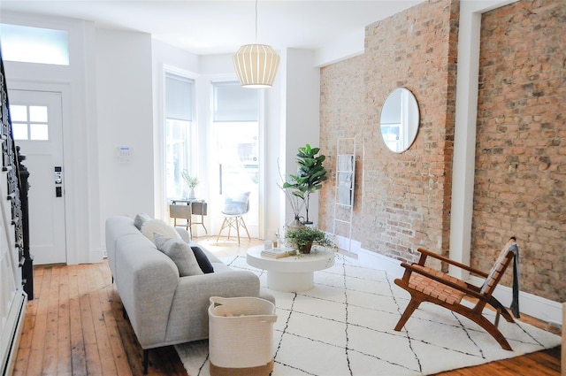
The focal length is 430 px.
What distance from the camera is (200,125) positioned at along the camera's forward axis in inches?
277

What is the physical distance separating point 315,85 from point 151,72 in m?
2.47

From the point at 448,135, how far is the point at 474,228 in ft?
3.13

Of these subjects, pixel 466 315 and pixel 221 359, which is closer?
pixel 221 359

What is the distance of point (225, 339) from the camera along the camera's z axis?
2547 millimetres

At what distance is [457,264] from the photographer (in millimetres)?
3607

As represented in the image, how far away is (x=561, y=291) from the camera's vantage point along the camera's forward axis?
137 inches

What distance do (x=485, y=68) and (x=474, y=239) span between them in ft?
5.43

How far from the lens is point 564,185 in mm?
3432

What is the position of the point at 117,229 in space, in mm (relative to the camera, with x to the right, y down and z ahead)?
(-1394, 350, 3607)

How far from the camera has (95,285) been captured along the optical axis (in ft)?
14.7

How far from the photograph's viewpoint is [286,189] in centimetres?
656

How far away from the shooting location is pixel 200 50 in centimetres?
677

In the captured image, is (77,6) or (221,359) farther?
(77,6)

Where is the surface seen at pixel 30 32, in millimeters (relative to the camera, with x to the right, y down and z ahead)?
(-2938, -1811, 4992)

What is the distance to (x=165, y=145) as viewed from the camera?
21.4 ft

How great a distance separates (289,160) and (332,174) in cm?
69

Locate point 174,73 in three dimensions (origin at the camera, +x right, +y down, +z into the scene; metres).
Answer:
(-1.67, -1.76, 6.63)

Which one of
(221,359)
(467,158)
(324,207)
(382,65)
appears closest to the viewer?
(221,359)

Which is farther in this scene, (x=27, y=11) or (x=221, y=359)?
(x=27, y=11)

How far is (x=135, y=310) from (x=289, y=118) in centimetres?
448

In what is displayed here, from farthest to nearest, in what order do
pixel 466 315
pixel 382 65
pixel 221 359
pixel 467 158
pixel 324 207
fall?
pixel 324 207
pixel 382 65
pixel 467 158
pixel 466 315
pixel 221 359

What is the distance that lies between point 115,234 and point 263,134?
3.81m
